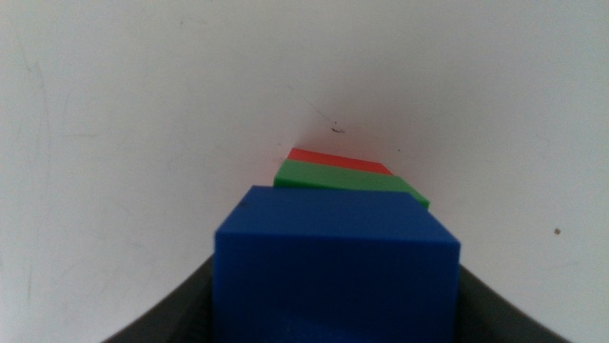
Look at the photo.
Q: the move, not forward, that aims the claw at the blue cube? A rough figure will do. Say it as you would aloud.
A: right one millimetre / up twenty-four millimetres
